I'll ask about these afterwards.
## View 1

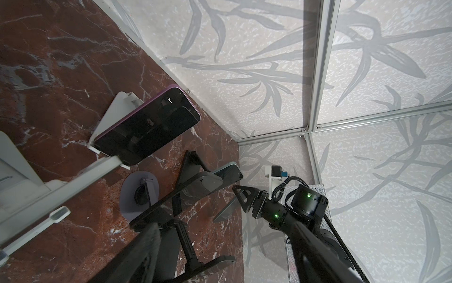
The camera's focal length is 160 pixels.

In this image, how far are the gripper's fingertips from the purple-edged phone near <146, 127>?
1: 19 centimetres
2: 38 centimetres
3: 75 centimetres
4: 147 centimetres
1
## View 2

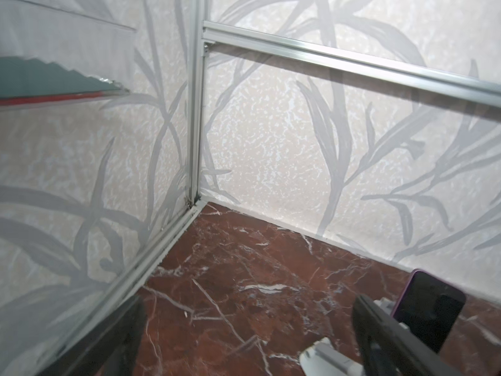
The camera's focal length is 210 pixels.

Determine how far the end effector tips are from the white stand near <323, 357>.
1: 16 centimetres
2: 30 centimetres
2
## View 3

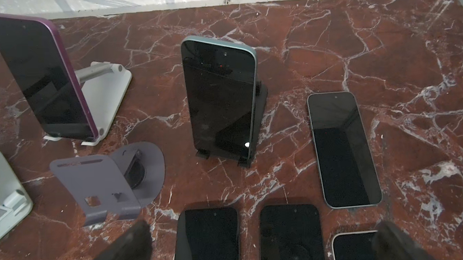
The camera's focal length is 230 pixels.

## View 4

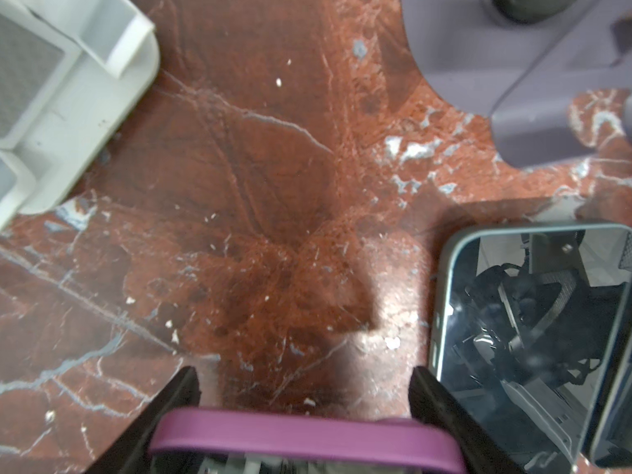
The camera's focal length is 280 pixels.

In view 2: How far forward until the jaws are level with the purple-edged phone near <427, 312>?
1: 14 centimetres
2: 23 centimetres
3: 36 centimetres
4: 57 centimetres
1
